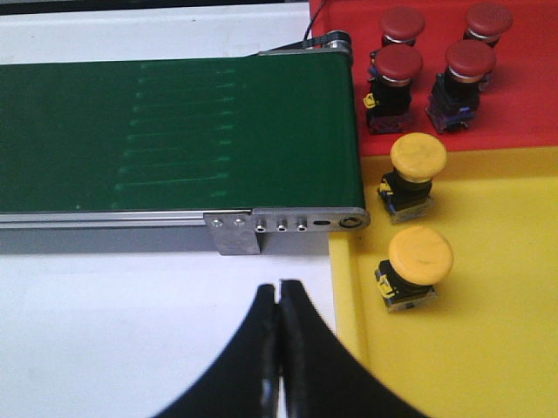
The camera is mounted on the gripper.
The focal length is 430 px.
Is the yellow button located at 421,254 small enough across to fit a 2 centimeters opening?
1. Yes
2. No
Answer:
2.
